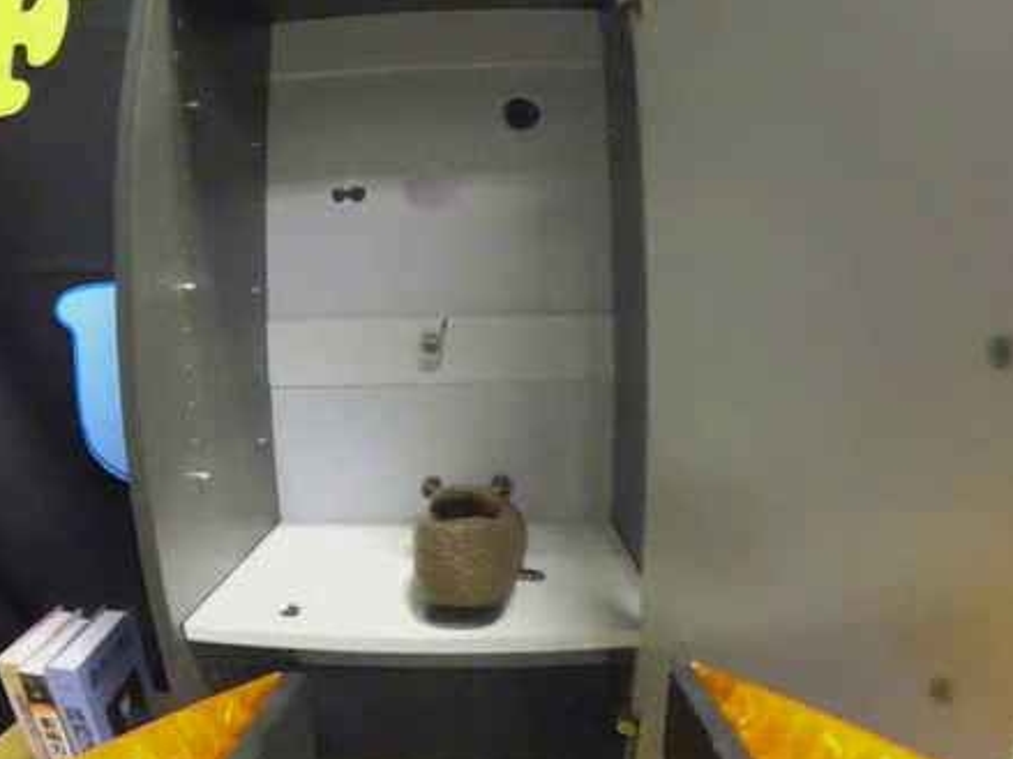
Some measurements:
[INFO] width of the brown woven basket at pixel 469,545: 8.2 centimetres
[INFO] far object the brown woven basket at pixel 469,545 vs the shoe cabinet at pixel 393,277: the shoe cabinet
